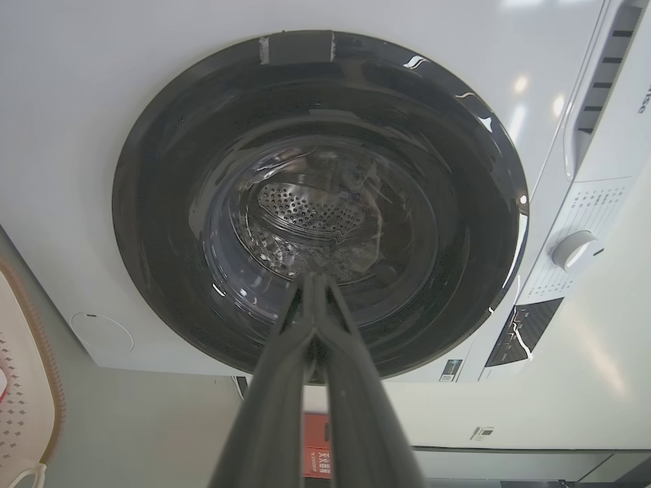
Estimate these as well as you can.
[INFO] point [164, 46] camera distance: 310 millimeters
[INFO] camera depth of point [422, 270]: 454 millimeters
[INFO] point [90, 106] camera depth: 344 millimeters
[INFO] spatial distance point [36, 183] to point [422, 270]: 509 millimeters
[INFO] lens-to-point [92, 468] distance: 648 millimeters
